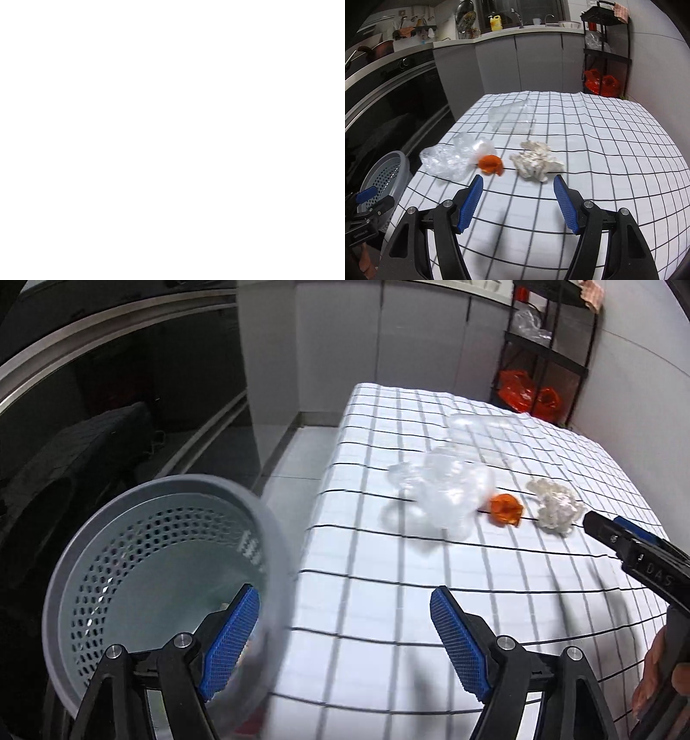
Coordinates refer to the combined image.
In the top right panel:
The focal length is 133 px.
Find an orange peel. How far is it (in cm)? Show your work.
Location: (490, 164)
Edge pixels: (477, 163), (503, 166)
Span in the image = sqrt((503 - 477)^2 + (166 - 163)^2) = 26 px
Real span: about 4.3 cm
Distance = focal length * real span / span in the image = 133 * 4.3 / 26 = 22.0 cm
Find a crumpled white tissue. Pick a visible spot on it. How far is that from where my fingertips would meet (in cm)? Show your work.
Where the fingertips would meet: pixel (519, 183), depth: about 12.9 cm
Crumpled white tissue: pixel (536, 162), depth: about 17.0 cm
Ahead = object depth - fingertip depth = 17.0 - 12.9 = 4.1 cm
Right of the fingertips: about 2.2 cm
Down from the fingertips: about -1.6 cm
Total distance = sqrt(ahead^2 + right^2 + down^2) = sqrt(4.1^2 + 2.2^2 + (-1.6)^2) = 4.9 cm
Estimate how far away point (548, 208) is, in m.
0.16
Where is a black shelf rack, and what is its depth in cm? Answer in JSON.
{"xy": [606, 49], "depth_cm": 44.6}
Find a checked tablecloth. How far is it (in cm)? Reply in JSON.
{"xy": [604, 151], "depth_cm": 21.6}
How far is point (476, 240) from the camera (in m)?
0.13
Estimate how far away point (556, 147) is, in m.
0.24
